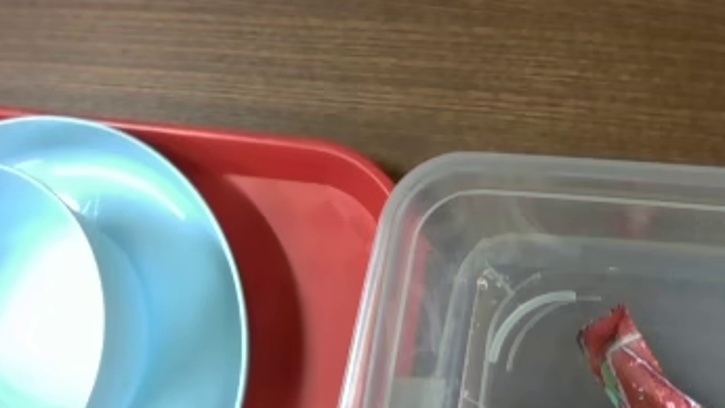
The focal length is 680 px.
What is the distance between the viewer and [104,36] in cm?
31.7

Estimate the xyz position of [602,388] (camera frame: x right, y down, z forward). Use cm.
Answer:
(8.3, 6.4, 22.5)

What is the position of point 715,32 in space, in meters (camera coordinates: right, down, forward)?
(0.134, -0.065, 0.248)

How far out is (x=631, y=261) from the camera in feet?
0.75

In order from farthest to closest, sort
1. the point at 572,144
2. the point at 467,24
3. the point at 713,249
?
the point at 467,24 > the point at 572,144 > the point at 713,249

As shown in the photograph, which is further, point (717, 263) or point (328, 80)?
point (328, 80)

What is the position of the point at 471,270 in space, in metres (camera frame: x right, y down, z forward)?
(0.039, 0.024, 0.240)

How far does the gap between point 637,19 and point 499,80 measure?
2.29 inches

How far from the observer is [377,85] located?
0.914 ft

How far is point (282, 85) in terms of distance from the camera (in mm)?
290

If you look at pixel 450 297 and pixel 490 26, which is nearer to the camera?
pixel 450 297

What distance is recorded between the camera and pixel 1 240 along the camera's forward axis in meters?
0.29

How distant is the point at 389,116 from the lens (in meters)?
0.27

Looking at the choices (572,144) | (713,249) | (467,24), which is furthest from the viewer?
(467,24)

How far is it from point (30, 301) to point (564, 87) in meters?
0.23

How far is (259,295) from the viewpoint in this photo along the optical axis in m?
0.27

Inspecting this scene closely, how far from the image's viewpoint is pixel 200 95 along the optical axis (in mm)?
298

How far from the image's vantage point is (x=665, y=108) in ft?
0.81

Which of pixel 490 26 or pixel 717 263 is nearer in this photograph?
pixel 717 263

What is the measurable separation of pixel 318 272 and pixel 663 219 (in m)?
0.14

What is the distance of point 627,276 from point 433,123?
0.10m

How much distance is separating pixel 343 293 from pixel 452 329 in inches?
1.82

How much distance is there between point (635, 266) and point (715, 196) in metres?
0.09
